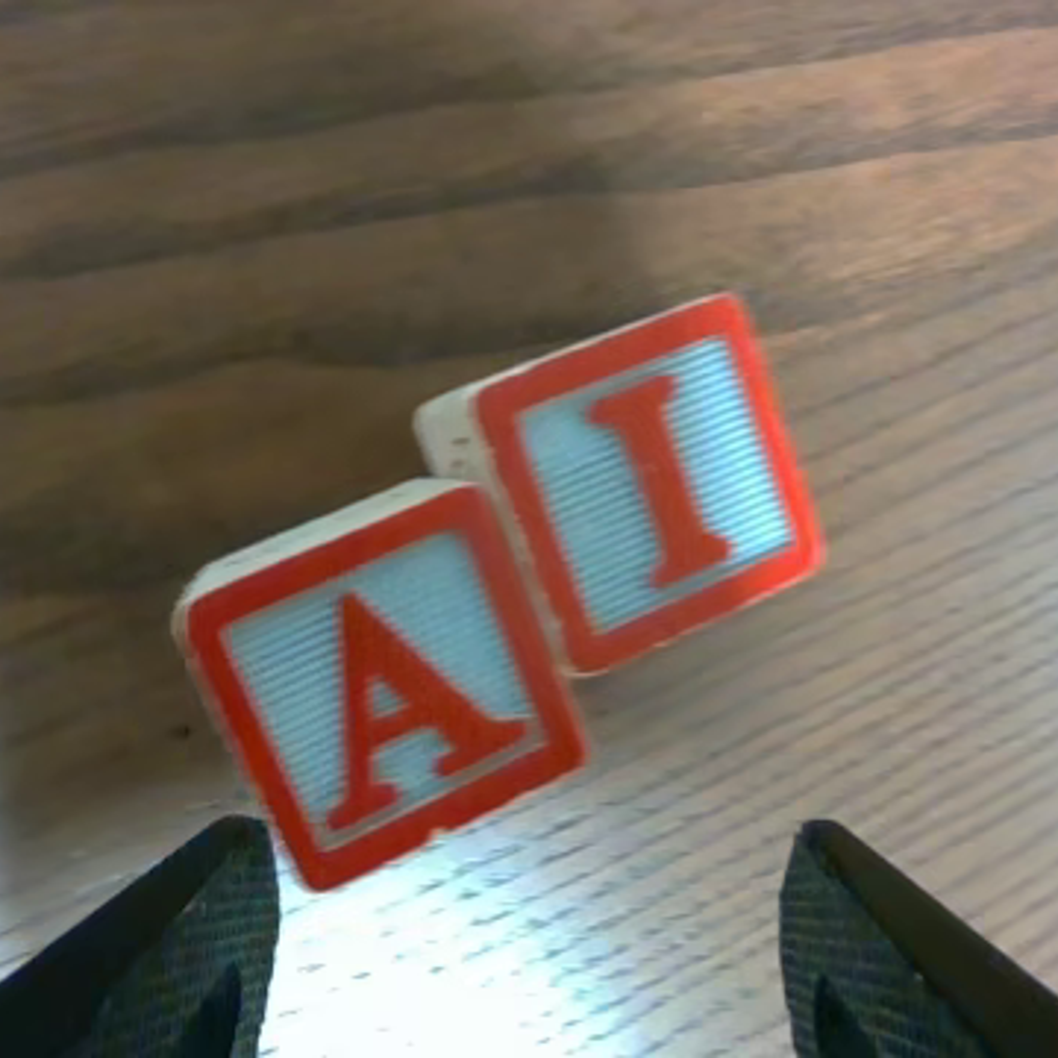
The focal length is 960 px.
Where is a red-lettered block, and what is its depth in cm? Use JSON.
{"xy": [360, 636], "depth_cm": 8.6}
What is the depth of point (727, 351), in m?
0.09
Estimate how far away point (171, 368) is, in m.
0.11
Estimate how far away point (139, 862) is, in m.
0.11
